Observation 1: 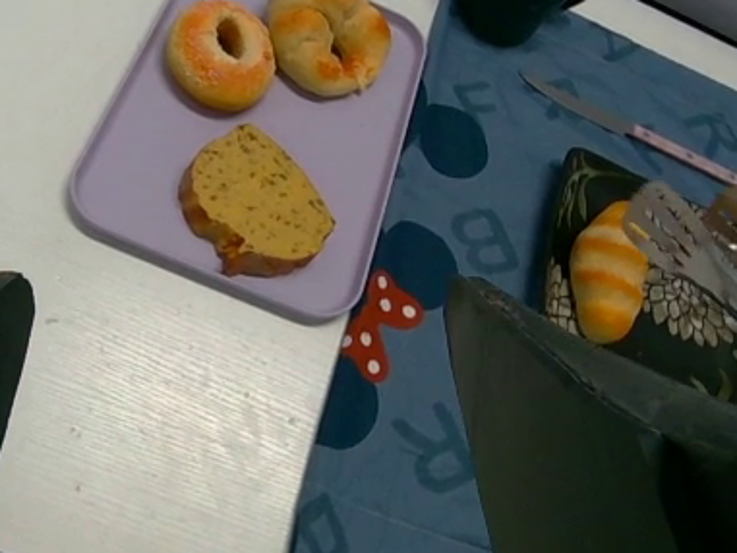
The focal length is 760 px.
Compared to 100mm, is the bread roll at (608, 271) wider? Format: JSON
{"result": false}

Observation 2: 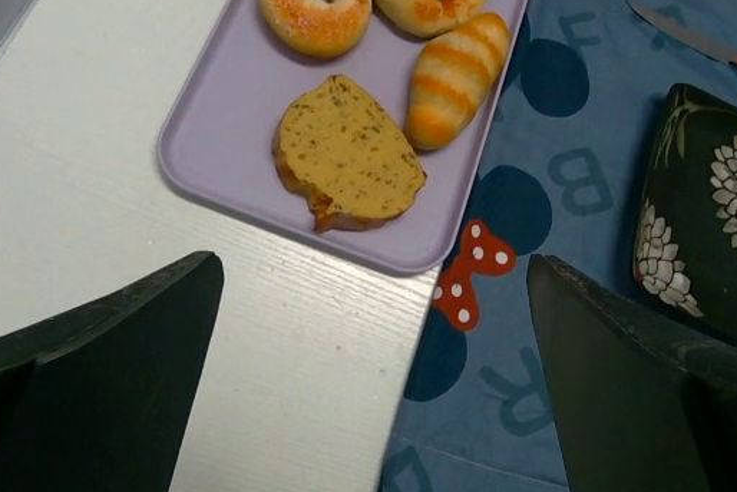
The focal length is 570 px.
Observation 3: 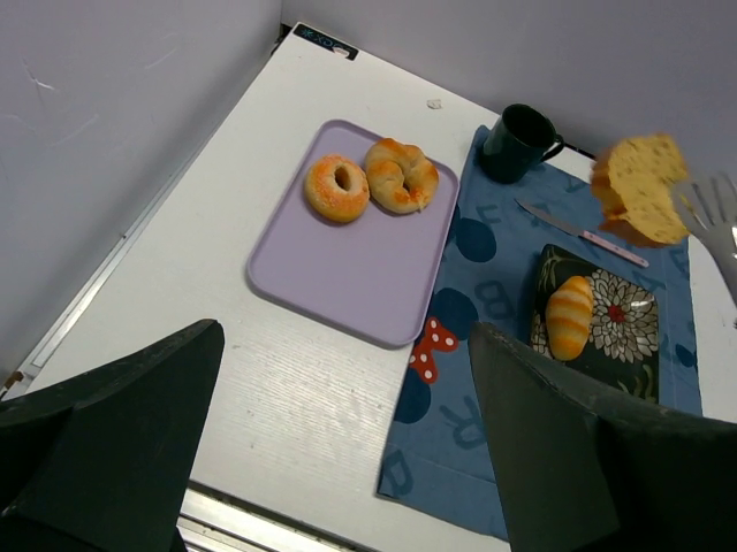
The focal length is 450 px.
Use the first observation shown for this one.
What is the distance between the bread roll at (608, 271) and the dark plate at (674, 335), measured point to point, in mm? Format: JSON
{"result_mm": 90}

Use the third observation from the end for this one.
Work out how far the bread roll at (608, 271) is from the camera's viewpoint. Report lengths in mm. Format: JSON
{"result_mm": 573}

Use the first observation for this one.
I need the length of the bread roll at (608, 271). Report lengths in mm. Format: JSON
{"result_mm": 100}

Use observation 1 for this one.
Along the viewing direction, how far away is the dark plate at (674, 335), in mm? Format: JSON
{"result_mm": 602}

